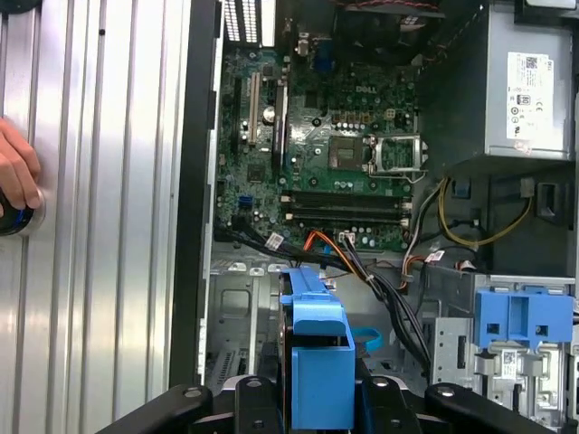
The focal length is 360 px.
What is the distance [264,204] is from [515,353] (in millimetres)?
295

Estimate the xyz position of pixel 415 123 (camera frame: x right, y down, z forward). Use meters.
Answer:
(0.164, -0.125, 0.458)

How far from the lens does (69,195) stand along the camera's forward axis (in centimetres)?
44.9

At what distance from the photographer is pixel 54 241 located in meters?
0.446

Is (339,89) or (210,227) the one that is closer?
(210,227)

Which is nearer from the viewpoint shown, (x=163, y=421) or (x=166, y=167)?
(x=163, y=421)

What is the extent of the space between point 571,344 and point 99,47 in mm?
606

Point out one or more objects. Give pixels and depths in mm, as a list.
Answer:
- slatted table [109,227]: 451 mm
- motherboard [335,154]: 447 mm

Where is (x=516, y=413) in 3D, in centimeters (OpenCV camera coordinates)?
(6.3, 5.3, 9.8)

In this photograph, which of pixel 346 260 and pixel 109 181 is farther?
pixel 109 181

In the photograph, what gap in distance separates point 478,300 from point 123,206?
40.8 cm

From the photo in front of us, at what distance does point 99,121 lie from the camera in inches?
17.88

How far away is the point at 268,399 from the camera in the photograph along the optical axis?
10.1 cm

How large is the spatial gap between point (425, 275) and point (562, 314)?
12.0cm

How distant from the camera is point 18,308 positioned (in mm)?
440

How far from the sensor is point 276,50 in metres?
0.446

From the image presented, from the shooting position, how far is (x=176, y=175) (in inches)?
18.00

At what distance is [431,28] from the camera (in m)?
0.331
